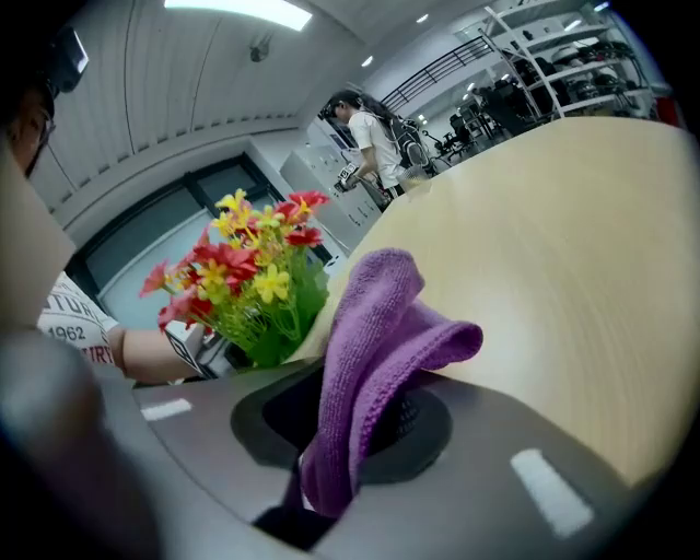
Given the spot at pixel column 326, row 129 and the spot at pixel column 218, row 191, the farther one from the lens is the spot at pixel column 326, row 129.
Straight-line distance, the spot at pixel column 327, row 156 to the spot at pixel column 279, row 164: seventy-two centimetres.
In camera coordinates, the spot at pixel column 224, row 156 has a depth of one hundred seventy-eight centimetres.
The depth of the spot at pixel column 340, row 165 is two hundred twenty-six centimetres.
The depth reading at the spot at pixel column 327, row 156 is two hundred eleven centimetres.
